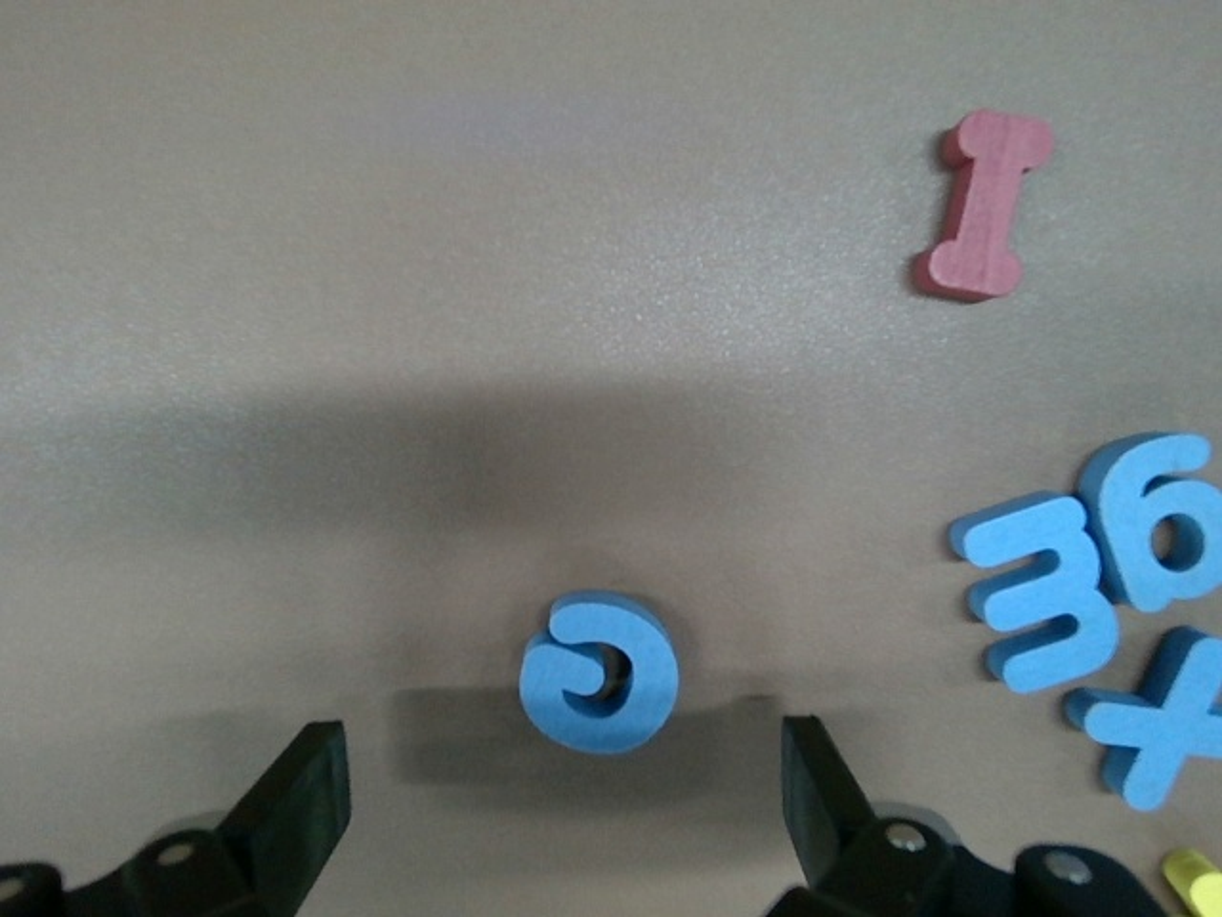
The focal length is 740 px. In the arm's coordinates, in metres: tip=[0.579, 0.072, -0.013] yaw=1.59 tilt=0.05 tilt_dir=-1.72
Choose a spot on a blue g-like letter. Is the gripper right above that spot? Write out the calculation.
Blue g-like letter: at (569, 705)
Spot straight below the gripper: (566, 730)
Error right in the picture ~ 0.002 m
Error up in the picture ~ 0.013 m
Picture right, in the arm's axes = (cos(yaw), sin(yaw)) = (cos(1.59), sin(1.59)) = (-0.019, 1.000)
Picture up, in the arm's axes = (-sin(yaw), cos(yaw)) = (-1.000, -0.019)
Move = error right * picture right + error up * picture up = 0.002 * (-0.019, 1.000) + 0.013 * (-1.000, -0.019) = (-0.013, 0.002) m
Target = tip + move = (0.579, 0.072) + (-0.013, 0.002) = (0.566, 0.074) m
Distance to move = sqrt((-0.013)**2 + 0.002**2) = 0.013 m
Lined up (within 0.02 m)? 0.013 < 0.02, so yes
